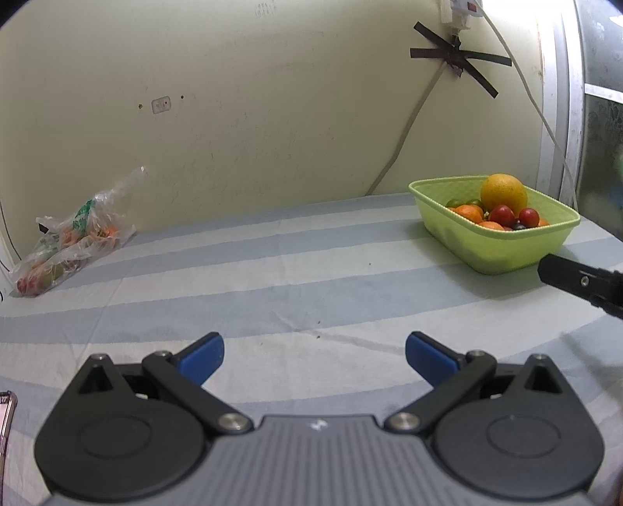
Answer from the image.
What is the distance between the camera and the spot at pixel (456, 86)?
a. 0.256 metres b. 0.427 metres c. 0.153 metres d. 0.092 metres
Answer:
b. 0.427 metres
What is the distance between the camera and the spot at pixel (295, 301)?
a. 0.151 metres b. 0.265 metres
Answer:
b. 0.265 metres
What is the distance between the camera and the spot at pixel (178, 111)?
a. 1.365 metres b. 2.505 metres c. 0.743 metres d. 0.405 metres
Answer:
d. 0.405 metres
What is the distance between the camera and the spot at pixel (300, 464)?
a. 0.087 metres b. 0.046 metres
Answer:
b. 0.046 metres
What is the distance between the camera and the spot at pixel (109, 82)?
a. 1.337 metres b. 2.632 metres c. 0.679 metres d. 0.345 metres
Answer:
d. 0.345 metres
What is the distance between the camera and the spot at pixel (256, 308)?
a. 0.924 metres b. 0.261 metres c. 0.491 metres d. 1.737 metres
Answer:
b. 0.261 metres
